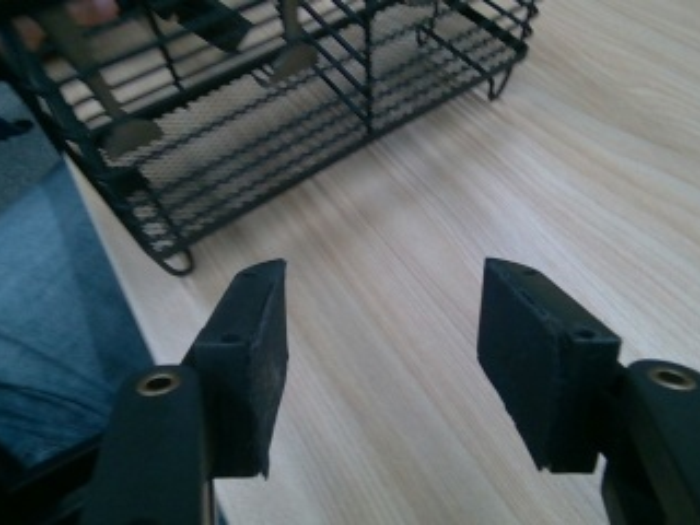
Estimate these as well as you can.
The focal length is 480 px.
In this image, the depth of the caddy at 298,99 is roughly 0.264m.
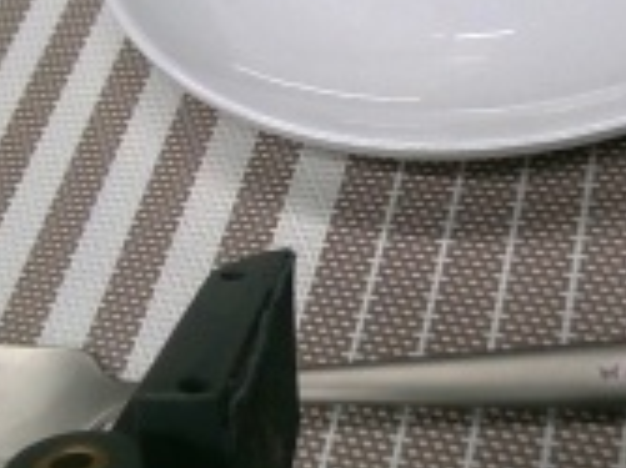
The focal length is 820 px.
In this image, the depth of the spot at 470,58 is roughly 0.173m.
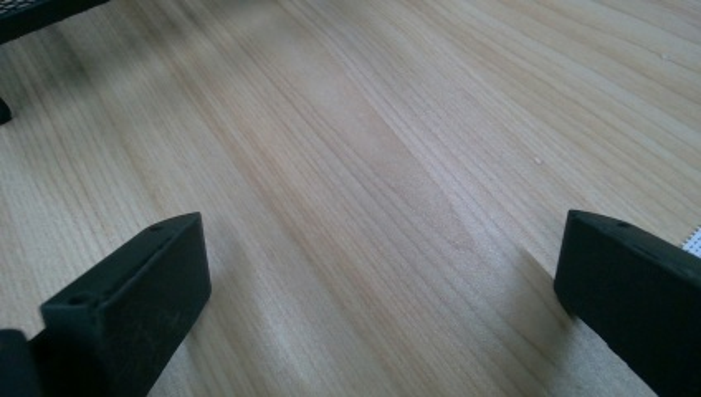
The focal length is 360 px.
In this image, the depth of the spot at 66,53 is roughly 0.134m.
